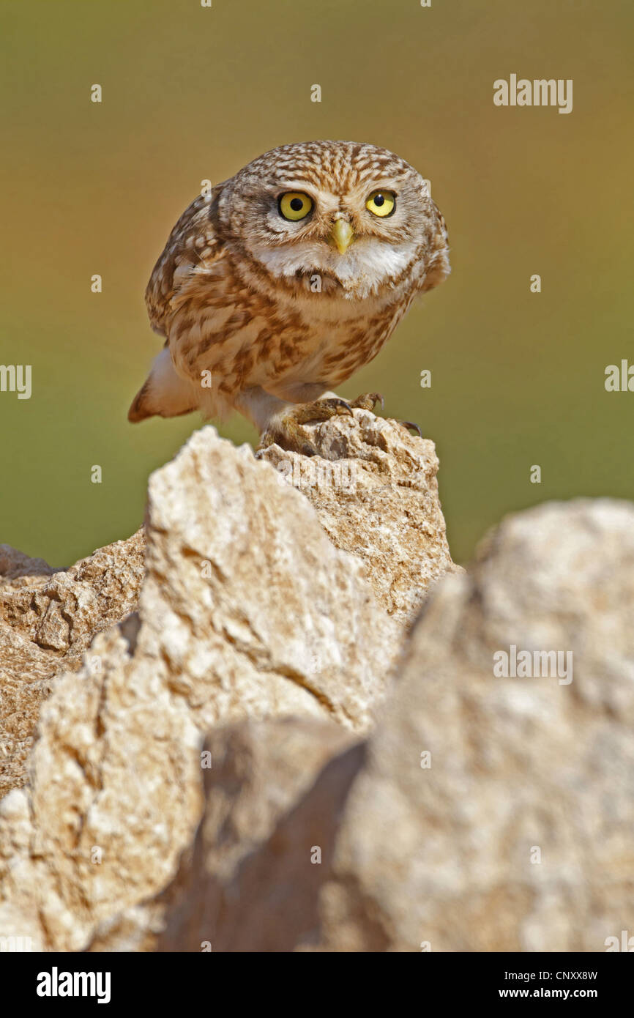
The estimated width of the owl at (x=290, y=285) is 13.9 cm.
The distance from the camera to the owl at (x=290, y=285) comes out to 79.0 cm.
